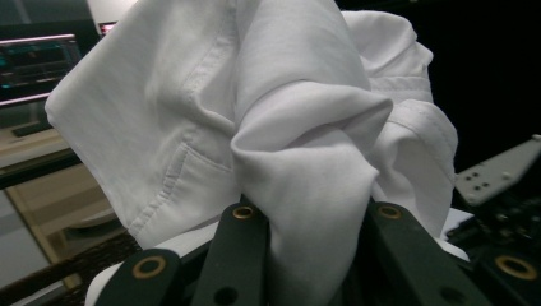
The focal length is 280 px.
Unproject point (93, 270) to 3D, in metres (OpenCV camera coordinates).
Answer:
(-0.259, 0.172, 0.401)

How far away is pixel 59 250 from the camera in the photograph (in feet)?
4.381

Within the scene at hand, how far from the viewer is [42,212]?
48.22 inches

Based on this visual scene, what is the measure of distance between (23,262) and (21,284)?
1.089 m

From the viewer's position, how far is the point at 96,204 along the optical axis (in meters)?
1.387

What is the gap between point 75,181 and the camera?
1284 mm

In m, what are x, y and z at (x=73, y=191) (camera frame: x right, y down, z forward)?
(-0.929, 0.182, 1.292)

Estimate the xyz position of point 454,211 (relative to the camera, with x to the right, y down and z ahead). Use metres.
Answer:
(0.352, 0.111, 0.526)

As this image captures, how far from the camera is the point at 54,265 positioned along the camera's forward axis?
0.388 m

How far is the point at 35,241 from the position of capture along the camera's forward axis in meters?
1.187

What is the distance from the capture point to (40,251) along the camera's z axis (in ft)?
3.943

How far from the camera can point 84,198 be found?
133.8cm

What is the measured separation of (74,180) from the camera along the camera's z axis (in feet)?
4.198
